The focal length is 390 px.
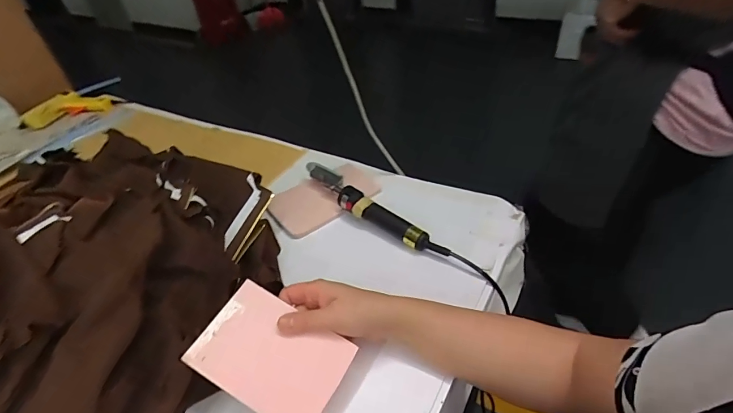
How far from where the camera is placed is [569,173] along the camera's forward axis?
91.5cm

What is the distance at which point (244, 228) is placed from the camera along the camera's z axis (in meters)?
0.575

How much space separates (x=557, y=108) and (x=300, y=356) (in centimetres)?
69.7

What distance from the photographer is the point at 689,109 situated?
610mm

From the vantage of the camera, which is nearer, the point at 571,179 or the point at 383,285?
the point at 383,285

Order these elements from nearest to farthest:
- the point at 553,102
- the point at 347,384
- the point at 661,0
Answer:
1. the point at 347,384
2. the point at 661,0
3. the point at 553,102

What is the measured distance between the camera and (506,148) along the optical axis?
0.899 metres

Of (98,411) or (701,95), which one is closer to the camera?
(98,411)

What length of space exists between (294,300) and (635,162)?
0.810 meters

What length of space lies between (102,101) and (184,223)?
2.775 ft

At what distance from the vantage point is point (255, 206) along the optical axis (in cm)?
59.4

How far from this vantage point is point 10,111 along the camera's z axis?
3.263 ft

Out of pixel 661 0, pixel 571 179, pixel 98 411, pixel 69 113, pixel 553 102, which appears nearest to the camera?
pixel 98 411

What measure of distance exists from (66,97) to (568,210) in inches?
53.63

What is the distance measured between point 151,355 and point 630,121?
35.24 inches

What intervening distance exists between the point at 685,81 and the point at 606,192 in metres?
0.381

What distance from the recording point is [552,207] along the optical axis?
3.268 ft

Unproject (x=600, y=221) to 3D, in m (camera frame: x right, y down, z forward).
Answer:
(0.592, 0.038, 0.996)

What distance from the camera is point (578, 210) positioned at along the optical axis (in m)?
0.982

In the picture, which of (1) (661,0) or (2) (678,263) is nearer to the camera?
(1) (661,0)

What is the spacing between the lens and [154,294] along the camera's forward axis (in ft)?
1.381

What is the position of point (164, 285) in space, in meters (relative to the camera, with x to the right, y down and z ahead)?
(-0.221, 0.086, 0.430)

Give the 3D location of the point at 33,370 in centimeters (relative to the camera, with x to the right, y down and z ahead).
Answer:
(-25.9, 12.7, 30.6)
